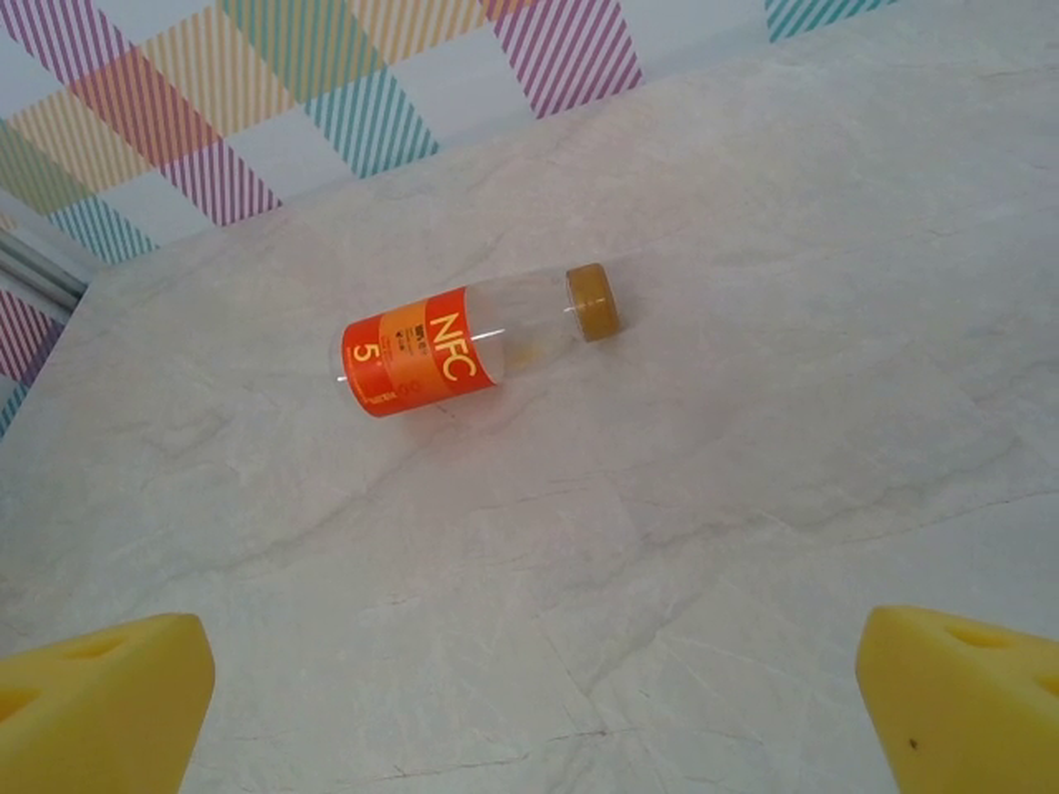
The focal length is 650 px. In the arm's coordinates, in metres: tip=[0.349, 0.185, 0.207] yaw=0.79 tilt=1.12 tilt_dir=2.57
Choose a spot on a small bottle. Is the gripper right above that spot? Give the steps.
Small bottle: pixel (454, 343)
Spot straight below the gripper: (748, 768)
Gap right in the image ≈ -0.102 m
Gap up in the image ≈ 0.196 m
Image right, in the arm's axes = (cos(yaw), sin(yaw)) = (cos(0.79), sin(0.79)) = (0.704, 0.710)
Image up, in the arm's axes = (-sin(yaw), cos(yaw)) = (-0.710, 0.704)
Move = gap right * image right + gap up * image up = -0.102 * (0.704, 0.710) + 0.196 * (-0.710, 0.704) = (-0.211, 0.066) m
New position = tip + move = (0.349, 0.185) + (-0.211, 0.066) = (0.138, 0.251) m
Length of the move = sqrt((-0.211)^2 + 0.066^2) = 0.221 m
Lined up (within 0.02 m)? 0.221 >= 0.02, so no
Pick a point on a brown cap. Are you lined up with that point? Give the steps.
Brown cap: pixel (589, 288)
Spot straight below the gripper: (748, 768)
Gap right in the image ≈ -0.030 m
Gap up in the image ≈ 0.217 m
Image right, in the arm's axes = (cos(yaw), sin(yaw)) = (cos(0.79), sin(0.79)) = (0.704, 0.710)
Image up, in the arm's axes = (-sin(yaw), cos(yaw)) = (-0.710, 0.704)
Move = gap right * image right + gap up * image up = -0.030 * (0.704, 0.710) + 0.217 * (-0.710, 0.704) = (-0.175, 0.131) m
New position = tip + move = (0.349, 0.185) + (-0.175, 0.131) = (0.174, 0.316) m
Length of the move = sqrt((-0.175)^2 + 0.131^2) = 0.219 m
Lined up (within 0.02 m)? 0.219 >= 0.02, so no
